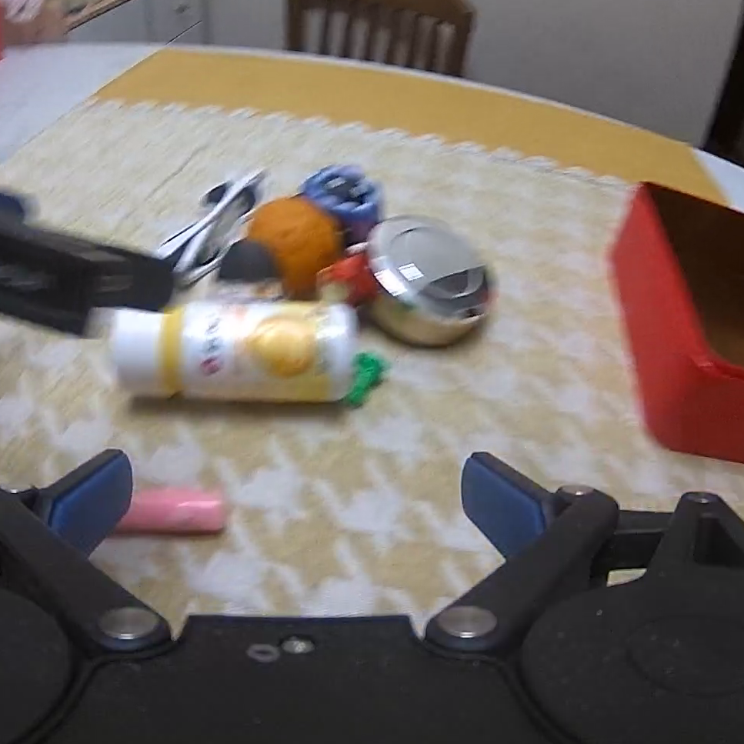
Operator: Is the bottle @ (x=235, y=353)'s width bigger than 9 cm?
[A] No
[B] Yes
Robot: [A] No
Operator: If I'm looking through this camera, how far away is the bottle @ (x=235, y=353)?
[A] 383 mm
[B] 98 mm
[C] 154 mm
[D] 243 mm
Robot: [D] 243 mm
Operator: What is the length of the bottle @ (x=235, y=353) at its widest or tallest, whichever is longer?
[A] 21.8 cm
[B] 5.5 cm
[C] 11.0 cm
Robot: [C] 11.0 cm
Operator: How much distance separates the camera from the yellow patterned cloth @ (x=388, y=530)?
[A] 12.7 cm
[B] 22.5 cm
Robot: [B] 22.5 cm
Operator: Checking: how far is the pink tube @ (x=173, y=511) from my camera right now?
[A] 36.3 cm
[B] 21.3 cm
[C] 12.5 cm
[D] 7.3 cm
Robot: [B] 21.3 cm
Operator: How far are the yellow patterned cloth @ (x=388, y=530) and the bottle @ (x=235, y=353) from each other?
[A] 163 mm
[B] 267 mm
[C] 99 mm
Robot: [C] 99 mm
